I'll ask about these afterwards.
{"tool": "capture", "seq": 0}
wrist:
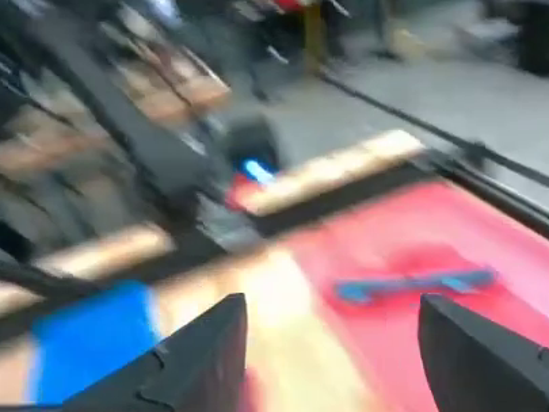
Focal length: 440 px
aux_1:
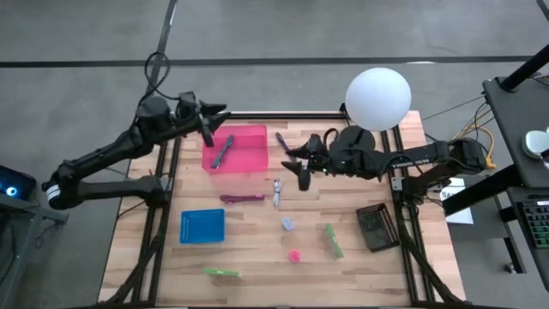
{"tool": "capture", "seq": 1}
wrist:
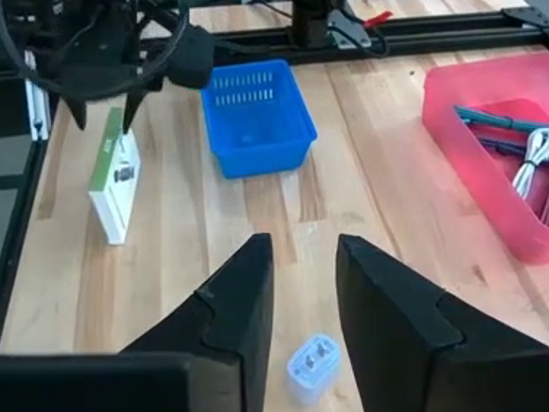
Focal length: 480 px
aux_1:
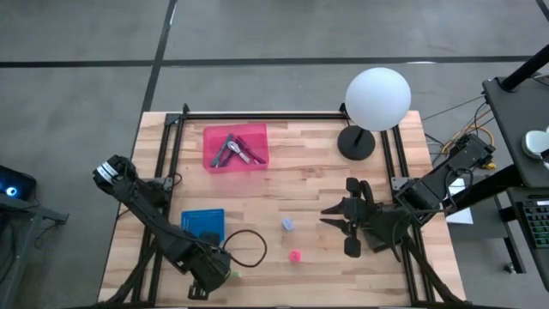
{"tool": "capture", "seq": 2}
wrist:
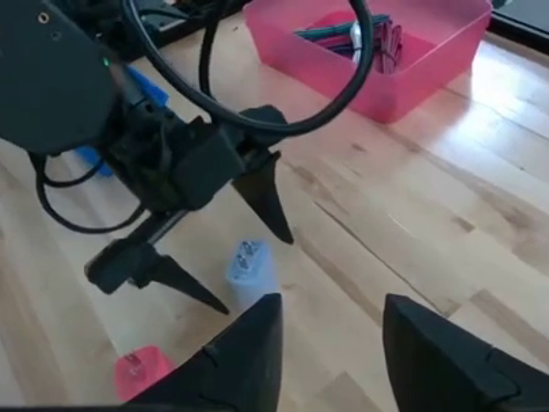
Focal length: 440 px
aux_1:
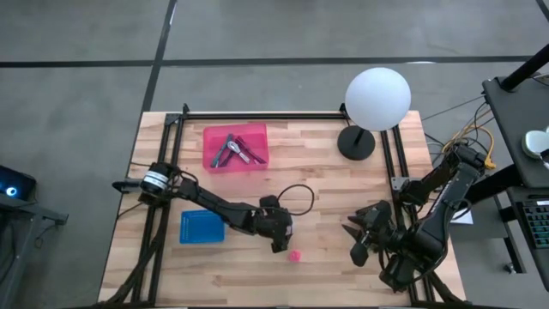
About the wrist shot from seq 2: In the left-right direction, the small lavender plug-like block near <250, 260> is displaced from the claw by 0.048 meters left.
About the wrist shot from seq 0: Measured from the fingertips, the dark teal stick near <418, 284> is 0.366 meters away.
